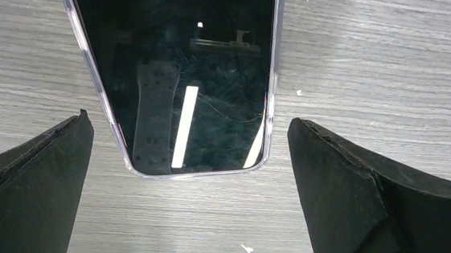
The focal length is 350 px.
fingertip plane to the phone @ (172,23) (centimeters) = 1.5
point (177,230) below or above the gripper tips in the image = below
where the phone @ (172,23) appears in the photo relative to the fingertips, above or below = above
